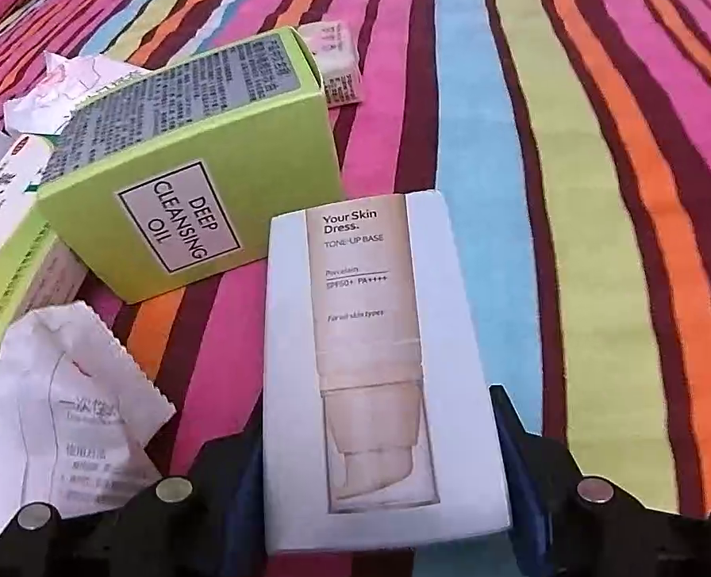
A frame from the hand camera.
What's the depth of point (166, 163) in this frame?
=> 4.7 in.
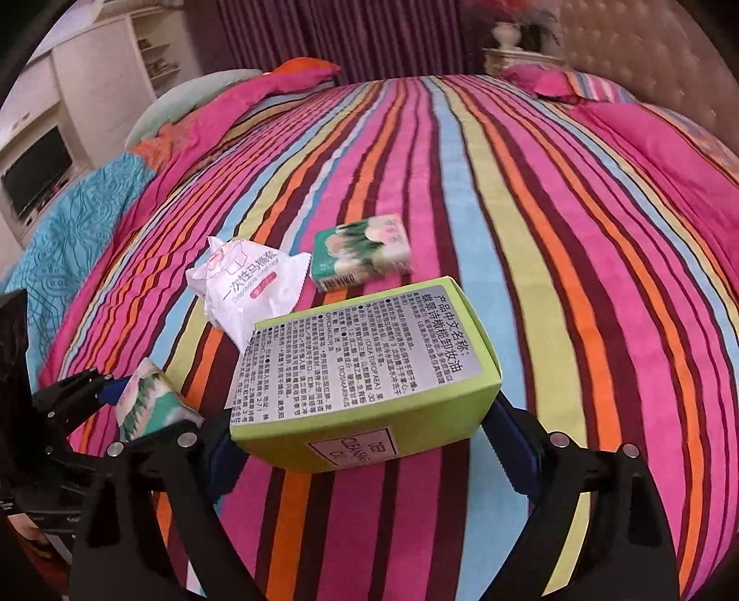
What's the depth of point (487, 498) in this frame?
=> 4.2 in.
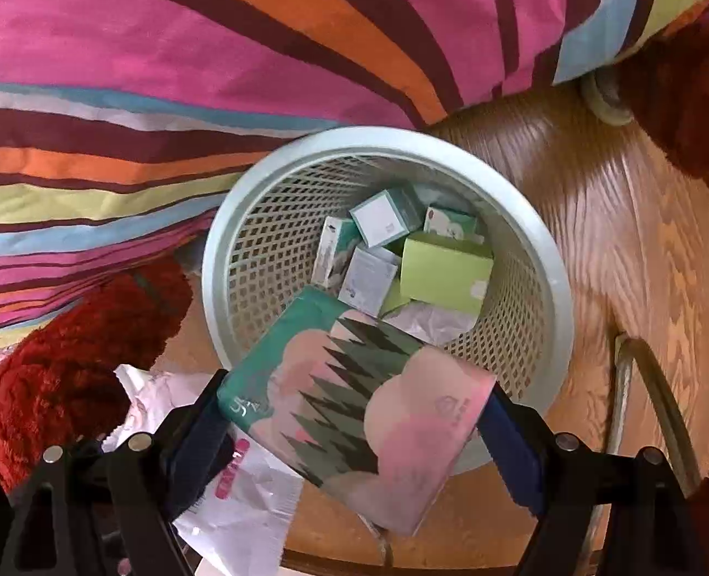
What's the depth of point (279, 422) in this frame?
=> 3.4 in.
